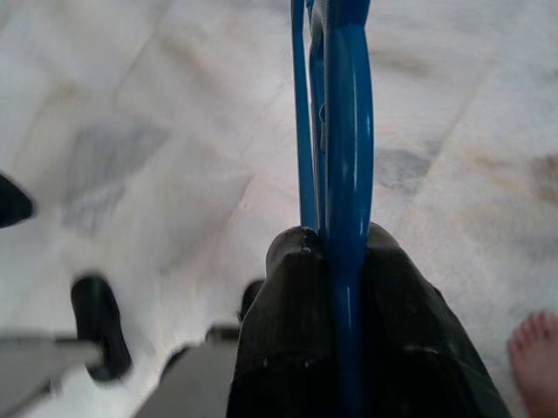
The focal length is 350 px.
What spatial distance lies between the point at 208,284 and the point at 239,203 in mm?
151

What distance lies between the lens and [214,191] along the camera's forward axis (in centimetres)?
63.3

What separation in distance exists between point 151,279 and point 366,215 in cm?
62.6

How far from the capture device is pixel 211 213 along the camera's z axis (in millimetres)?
627

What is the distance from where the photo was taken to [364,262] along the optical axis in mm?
70

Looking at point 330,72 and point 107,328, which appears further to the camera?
point 107,328

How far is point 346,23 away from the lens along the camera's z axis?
70 millimetres

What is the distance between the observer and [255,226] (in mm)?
610

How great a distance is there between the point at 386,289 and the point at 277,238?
1.18 inches

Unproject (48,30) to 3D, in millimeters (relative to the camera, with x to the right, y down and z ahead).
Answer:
(-553, -417, 830)

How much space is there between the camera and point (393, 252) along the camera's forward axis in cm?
7.2

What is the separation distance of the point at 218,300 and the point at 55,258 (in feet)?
1.079

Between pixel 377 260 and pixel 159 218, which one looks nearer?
pixel 377 260

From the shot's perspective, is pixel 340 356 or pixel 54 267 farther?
pixel 54 267

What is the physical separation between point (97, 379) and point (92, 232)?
0.259 metres

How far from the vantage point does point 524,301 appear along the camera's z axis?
1.868 ft

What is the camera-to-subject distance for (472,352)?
0.059 metres

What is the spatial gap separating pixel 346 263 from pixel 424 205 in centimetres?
59.8

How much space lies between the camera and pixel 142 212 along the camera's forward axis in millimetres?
651

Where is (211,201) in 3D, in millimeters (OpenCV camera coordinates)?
(-123, -4, 630)

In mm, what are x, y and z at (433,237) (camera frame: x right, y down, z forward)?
(268, 58, 604)
